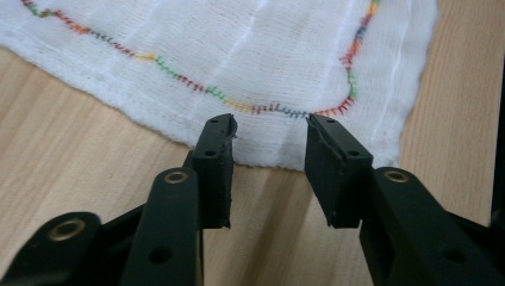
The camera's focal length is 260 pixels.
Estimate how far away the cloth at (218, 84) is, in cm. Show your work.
Physical size ≈ 17.1 cm
Endpoints: (68, 84), (418, 84)
Apparent size = 418 - 68 = 350 px
Depth = focal length × physical size / apparent size = 260 × 17.1 / 350 = 12.7 cm
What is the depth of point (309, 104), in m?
0.12
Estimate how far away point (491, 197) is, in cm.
11.4
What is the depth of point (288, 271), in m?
0.10
